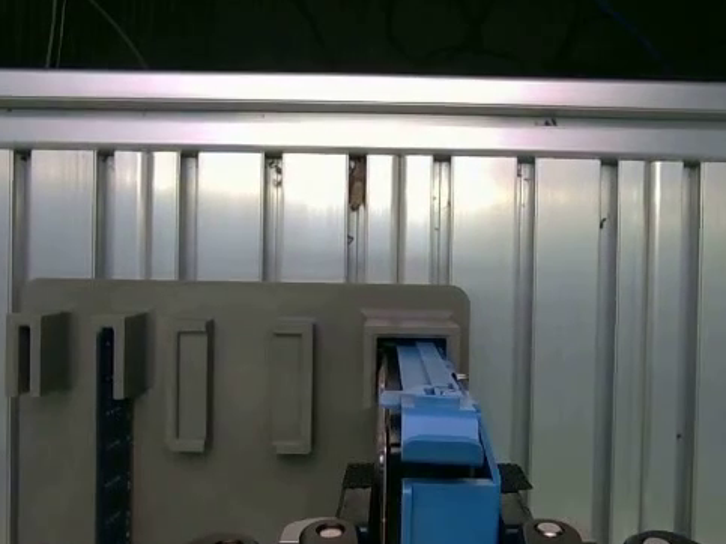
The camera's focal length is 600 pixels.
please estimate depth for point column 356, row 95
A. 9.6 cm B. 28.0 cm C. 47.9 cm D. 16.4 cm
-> B
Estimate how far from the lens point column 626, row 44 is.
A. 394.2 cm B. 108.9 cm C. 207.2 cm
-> B
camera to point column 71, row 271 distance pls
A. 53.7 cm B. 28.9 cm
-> B
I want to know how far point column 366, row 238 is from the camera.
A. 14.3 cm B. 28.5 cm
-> B
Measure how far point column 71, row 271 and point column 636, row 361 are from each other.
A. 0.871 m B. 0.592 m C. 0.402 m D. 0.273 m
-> D
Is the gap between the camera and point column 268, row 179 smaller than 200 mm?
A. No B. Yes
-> A
